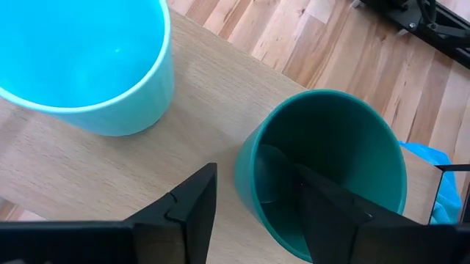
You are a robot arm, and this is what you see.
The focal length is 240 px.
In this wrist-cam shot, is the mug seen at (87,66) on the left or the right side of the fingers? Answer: left
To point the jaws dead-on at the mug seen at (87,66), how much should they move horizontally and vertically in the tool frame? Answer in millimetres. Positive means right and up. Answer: [-128, 42]
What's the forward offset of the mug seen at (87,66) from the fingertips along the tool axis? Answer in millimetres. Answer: 96
